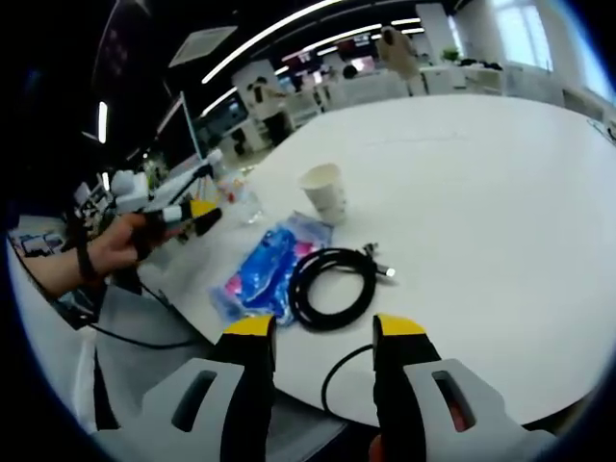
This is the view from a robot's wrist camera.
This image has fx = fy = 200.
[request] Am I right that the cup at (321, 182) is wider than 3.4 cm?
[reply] Yes.
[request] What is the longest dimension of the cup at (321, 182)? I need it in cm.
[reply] It comes to about 9.9 cm.
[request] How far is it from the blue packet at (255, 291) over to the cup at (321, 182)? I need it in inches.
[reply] ~6.9 in
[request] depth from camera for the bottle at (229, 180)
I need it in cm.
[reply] 36.7 cm from the camera.
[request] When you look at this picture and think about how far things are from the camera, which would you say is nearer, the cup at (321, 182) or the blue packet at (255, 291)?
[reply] The blue packet is nearer.
